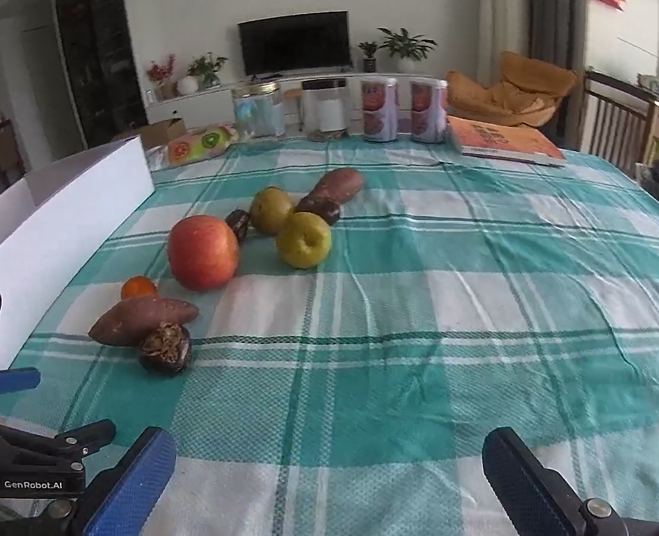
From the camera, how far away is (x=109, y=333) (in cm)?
24.1

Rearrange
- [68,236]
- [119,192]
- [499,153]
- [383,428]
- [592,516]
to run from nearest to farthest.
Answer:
1. [592,516]
2. [383,428]
3. [68,236]
4. [119,192]
5. [499,153]

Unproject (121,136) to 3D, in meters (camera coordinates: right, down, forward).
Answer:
(-1.713, -1.171, 2.564)

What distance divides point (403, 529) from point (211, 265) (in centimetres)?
23.6

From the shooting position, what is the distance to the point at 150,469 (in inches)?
3.34

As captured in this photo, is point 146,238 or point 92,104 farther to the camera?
point 92,104

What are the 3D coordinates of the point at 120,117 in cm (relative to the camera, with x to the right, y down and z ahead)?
(-189.8, -147.4, 276.3)

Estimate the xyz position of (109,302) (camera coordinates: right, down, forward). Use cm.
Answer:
(-22.0, 2.7, 31.5)

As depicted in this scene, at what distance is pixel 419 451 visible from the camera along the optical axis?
182mm

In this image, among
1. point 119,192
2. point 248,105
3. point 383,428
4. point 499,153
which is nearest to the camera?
point 383,428

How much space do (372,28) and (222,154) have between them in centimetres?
254.1

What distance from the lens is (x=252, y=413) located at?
209 mm

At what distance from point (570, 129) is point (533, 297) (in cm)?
248.0

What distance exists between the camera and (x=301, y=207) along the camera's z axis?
0.374 meters

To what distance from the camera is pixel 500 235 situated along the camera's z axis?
36.3cm

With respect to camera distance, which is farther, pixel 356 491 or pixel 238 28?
pixel 238 28

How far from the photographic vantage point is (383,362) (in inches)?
9.29

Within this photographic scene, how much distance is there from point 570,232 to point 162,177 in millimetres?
634

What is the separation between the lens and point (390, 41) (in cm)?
244.6

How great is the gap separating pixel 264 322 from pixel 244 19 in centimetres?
307.8

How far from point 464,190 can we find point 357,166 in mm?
163

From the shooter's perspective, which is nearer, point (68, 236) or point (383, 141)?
point (68, 236)

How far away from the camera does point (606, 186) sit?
49.4 cm
